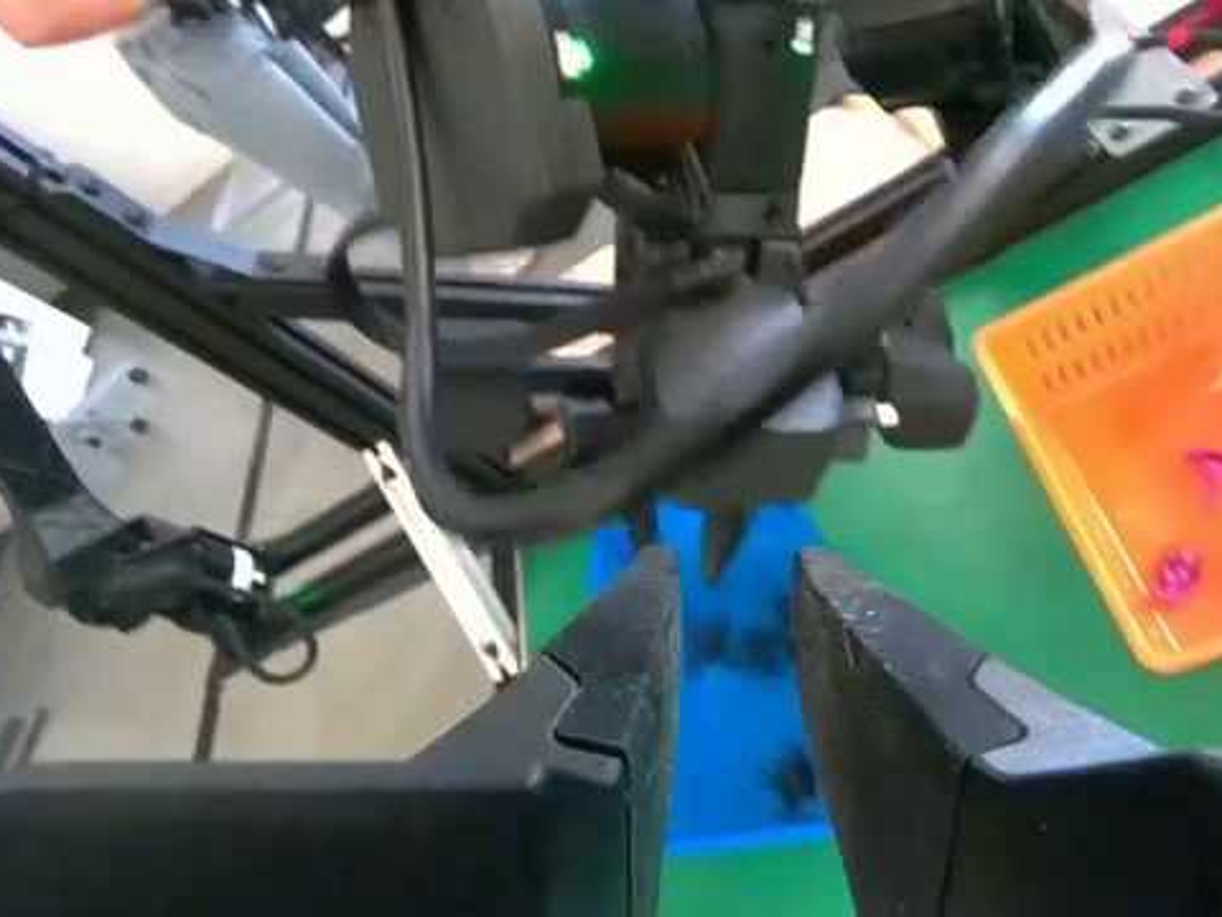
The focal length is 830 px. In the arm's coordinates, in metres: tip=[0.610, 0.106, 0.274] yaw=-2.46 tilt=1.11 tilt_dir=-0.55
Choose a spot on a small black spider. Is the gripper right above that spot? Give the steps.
Small black spider: pixel (790, 773)
Spot straight below the gripper: (1129, 888)
Gap right in the picture ≈ -0.119 m
Gap up in the picture ≈ 0.055 m
Picture right, in the arm's axes = (cos(yaw), sin(yaw)) = (cos(-2.46), sin(-2.46)) = (-0.777, -0.630)
Picture up, in the arm's axes = (-sin(yaw), cos(yaw)) = (0.630, -0.777)
Move = gap right × picture right + gap up × picture up = -0.119 × (-0.777, -0.630) + 0.055 × (0.630, -0.777) = (0.127, 0.032) m
Goal = tip + move = (0.610, 0.106) + (0.127, 0.032) = (0.737, 0.138) m
Distance to move = √(0.127² + 0.032²) = 0.131 m
Lined up (within 0.02 m)? 0.131 ≥ 0.02, so no
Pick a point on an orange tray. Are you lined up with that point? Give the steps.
Orange tray: pixel (1207, 347)
Spot straight below the gripper: (1129, 888)
Gap right in the picture ≈ 0.092 m
Gap up in the picture ≈ 0.193 m
Picture right, in the arm's axes = (cos(yaw), sin(yaw)) = (cos(-2.46), sin(-2.46)) = (-0.777, -0.630)
Picture up, in the arm's axes = (-sin(yaw), cos(yaw)) = (0.630, -0.777)
Move = gap right × picture right + gap up × picture up = 0.092 × (-0.777, -0.630) + 0.193 × (0.630, -0.777) = (0.050, -0.208) m
Goal = tip + move = (0.610, 0.106) + (0.050, -0.208) = (0.660, -0.102) m
Distance to move = √(0.050² + (-0.208)²) = 0.214 m
Lined up (within 0.02 m)? 0.214 ≥ 0.02, so no
